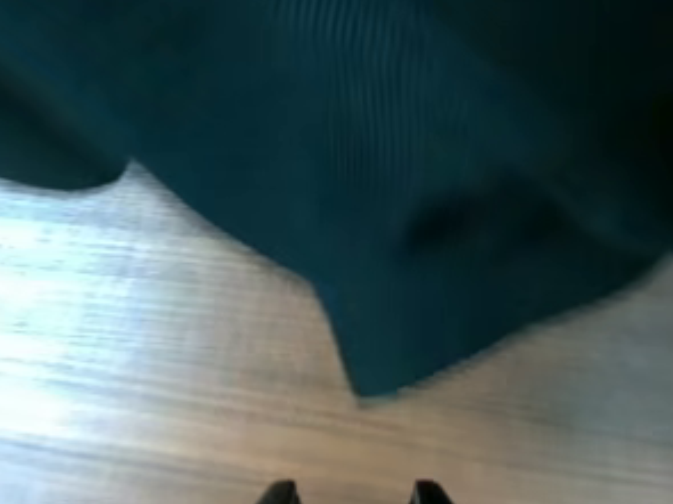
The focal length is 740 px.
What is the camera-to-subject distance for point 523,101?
0.154 m

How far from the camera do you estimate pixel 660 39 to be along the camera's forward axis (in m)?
0.149

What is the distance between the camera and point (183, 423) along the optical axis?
0.660 ft

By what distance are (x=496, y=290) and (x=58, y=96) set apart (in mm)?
106

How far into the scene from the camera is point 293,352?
19.0 centimetres

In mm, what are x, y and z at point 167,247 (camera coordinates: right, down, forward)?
(-40, -1, 178)

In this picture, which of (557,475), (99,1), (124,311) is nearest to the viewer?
(99,1)

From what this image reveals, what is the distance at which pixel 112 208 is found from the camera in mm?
174

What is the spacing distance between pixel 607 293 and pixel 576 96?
2.05 inches

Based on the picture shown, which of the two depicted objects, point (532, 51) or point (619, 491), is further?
point (619, 491)

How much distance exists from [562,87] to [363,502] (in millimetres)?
129

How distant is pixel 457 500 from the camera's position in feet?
0.697

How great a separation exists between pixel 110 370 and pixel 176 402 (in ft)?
0.063

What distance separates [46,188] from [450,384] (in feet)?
0.362

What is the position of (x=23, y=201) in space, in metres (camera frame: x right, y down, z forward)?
(-0.072, -0.012, 0.174)

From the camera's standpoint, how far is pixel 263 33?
0.152 metres

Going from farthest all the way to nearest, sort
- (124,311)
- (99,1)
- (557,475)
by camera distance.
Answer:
(557,475)
(124,311)
(99,1)

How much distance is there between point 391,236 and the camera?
6.51 inches

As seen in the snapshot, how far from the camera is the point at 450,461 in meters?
0.206

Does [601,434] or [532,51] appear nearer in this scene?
[532,51]

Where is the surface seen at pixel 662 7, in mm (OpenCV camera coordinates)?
(66, -49, 146)

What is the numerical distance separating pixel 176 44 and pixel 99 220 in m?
0.047
